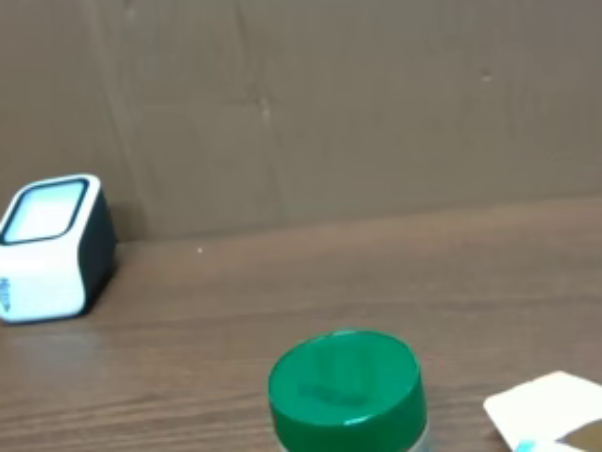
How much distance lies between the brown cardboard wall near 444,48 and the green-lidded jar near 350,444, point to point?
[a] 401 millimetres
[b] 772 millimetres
a
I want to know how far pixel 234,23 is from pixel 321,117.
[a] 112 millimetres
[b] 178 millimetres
a
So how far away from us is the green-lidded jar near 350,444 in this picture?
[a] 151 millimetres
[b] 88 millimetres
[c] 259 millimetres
c
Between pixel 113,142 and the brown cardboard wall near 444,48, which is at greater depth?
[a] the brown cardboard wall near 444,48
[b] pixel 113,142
b
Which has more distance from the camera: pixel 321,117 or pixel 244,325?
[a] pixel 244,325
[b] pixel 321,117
b
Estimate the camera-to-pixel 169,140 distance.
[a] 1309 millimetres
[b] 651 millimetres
b
